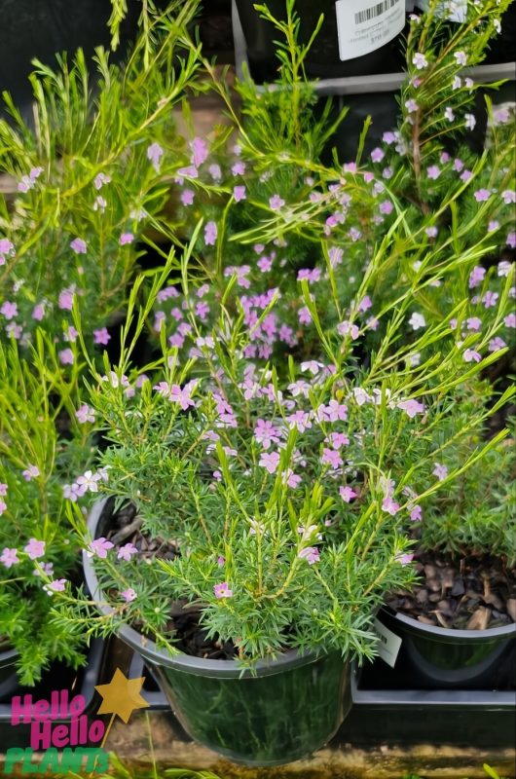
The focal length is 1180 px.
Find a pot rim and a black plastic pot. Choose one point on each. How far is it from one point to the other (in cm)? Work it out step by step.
Pot rim: at (182, 657), depth ≈ 62.5 cm
Black plastic pot: at (239, 693), depth ≈ 63.8 cm
Difference in the image plane ≈ 3.7 cm
Depth difference = 63.8 − 62.5 = 1.3 cm
Distance = √(difference in the image plane² + depth difference²) = √(3.7² + 1.3²) = 3.9 cm
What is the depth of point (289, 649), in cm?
62.7
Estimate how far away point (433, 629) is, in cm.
68.0
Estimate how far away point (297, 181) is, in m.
0.764
